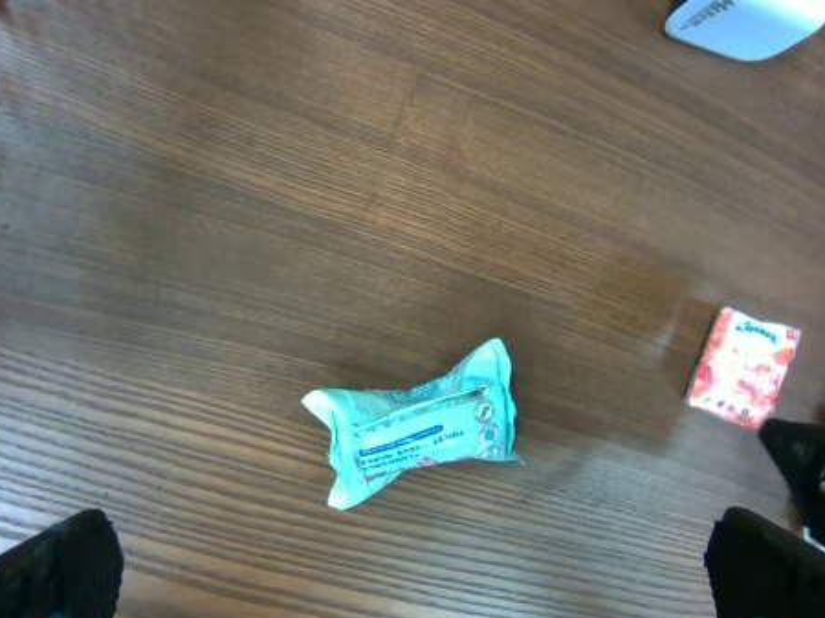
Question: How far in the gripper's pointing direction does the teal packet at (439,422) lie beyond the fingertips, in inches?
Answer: around 8.2 inches

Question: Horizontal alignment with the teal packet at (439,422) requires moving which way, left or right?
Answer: right

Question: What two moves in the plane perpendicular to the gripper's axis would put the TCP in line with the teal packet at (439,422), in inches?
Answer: right 0.5 inches and down 4.8 inches

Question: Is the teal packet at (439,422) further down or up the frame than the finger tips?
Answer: up

